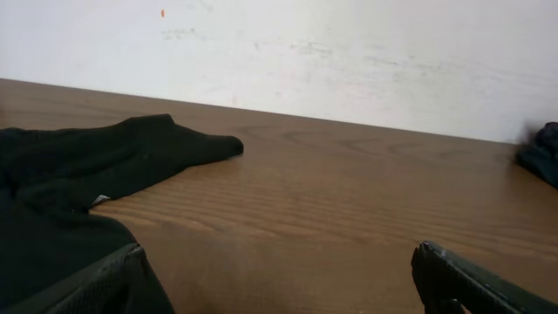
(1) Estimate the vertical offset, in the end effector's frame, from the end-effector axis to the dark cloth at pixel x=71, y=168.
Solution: down: 0.086 m
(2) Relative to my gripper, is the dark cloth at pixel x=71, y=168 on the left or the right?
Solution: left
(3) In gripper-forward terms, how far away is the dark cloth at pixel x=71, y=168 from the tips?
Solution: around 0.220 m
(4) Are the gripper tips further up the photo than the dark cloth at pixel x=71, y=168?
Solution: no
